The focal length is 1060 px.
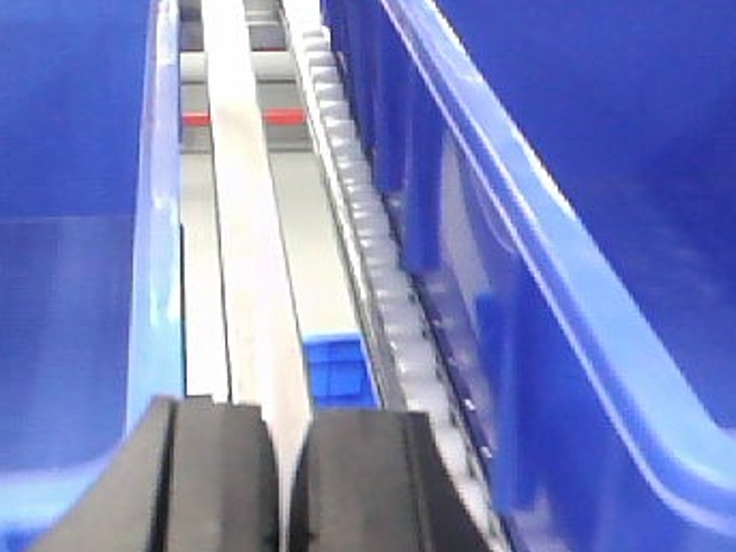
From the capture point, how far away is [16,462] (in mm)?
483

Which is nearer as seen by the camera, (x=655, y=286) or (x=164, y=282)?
(x=164, y=282)

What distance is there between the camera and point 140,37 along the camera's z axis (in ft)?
1.97

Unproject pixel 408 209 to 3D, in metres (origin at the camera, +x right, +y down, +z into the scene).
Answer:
(0.023, -0.039, 0.616)

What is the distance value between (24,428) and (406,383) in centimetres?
20.0

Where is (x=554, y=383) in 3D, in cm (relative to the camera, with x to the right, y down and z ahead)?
(6.7, 3.9, 39.3)

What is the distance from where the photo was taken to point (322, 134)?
2.720ft

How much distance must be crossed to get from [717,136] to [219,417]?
26.97 inches

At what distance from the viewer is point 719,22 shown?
70.2cm

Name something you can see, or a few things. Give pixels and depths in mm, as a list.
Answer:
- roller track (361,207): 731 mm

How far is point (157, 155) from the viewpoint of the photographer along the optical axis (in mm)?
399

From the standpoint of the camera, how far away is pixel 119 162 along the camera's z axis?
25.14 inches

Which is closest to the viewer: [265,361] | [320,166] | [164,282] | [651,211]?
[164,282]

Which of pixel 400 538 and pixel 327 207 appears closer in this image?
pixel 400 538

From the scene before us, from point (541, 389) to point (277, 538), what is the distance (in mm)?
317

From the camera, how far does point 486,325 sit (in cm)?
52.2

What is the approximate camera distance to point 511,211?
382 millimetres

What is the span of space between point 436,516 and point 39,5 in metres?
0.55
